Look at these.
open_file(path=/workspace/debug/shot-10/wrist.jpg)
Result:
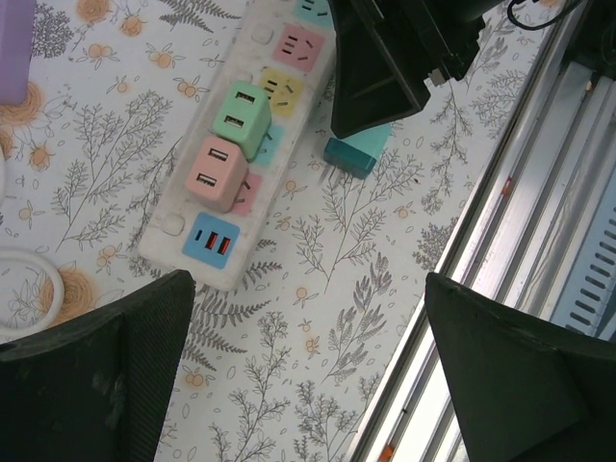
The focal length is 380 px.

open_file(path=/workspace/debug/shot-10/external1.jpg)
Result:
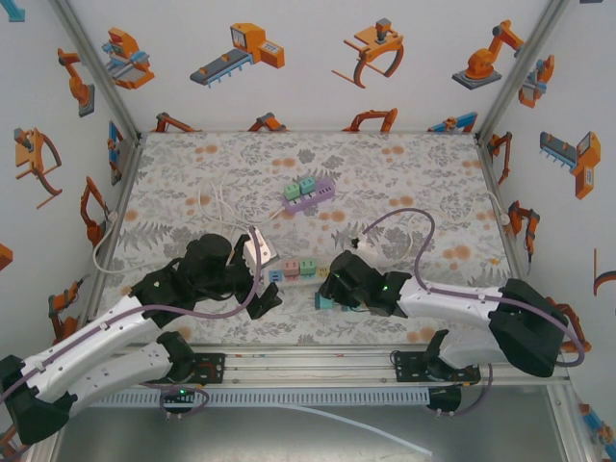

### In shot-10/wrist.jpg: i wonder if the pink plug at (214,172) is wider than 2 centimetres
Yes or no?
yes

